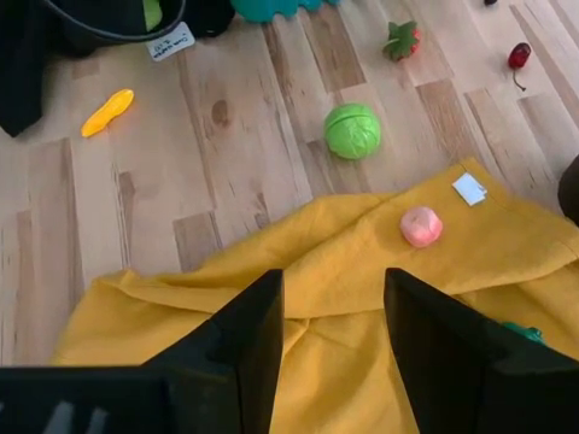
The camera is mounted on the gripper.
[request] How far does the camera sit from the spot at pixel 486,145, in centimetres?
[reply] I'd say 37.0 centimetres.
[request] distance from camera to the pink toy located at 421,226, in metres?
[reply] Roughly 0.310 metres.
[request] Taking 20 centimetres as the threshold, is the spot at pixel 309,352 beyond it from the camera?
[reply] yep
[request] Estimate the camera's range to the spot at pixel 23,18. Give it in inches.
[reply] Its depth is about 16.9 inches.
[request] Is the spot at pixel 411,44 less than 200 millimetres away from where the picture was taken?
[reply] nope
